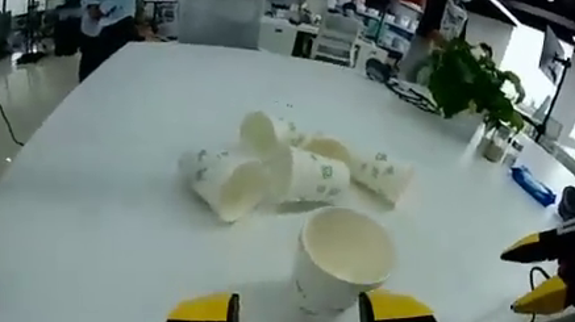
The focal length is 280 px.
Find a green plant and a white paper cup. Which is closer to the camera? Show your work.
Green plant: pixel (463, 79), depth: about 66.7 cm
White paper cup: pixel (303, 175), depth: about 30.9 cm
Depths: 30.9 < 66.7
Closer to the camera: white paper cup
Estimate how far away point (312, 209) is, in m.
0.350
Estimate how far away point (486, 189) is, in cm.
53.5
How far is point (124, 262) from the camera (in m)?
0.217
